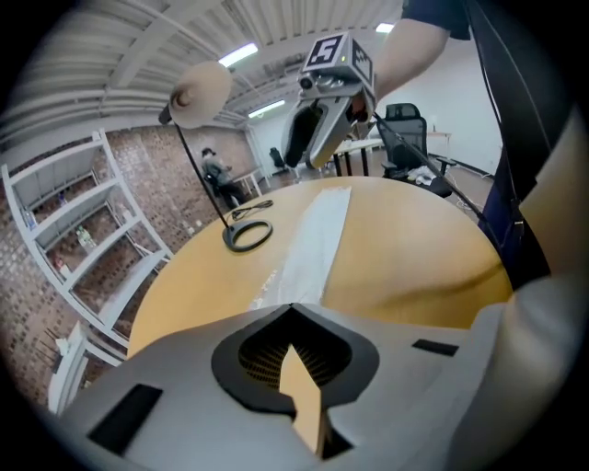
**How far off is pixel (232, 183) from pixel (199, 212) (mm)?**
919 mm

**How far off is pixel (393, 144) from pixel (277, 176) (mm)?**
5008 mm

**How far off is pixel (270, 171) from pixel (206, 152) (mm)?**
3543 mm

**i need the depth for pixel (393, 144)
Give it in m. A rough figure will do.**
1.08 m

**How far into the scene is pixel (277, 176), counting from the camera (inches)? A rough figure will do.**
219 in

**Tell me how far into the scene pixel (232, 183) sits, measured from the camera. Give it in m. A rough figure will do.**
2.74 m

